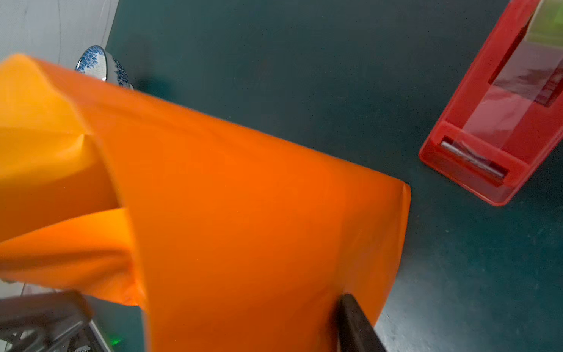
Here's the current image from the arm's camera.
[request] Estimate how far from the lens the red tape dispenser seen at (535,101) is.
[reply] 0.118 meters
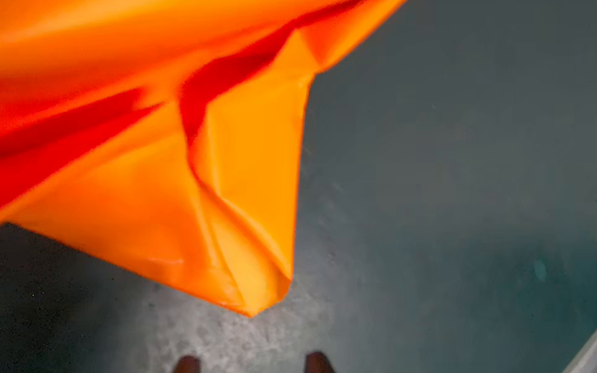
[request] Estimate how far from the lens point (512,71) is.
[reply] 0.255 meters
